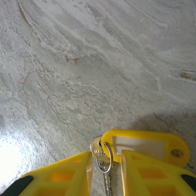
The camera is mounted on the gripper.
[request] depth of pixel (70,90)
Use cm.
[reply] I'd say 11.3cm.
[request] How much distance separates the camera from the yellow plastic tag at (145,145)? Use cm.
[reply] About 8.6cm from the camera.
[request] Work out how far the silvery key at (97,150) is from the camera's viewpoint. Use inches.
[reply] It's about 4.1in away.
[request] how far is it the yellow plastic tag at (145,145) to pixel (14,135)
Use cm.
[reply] The distance is about 12.1cm.
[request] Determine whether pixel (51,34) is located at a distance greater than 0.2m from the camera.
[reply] no
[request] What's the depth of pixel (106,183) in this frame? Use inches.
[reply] The depth is 4.2in.
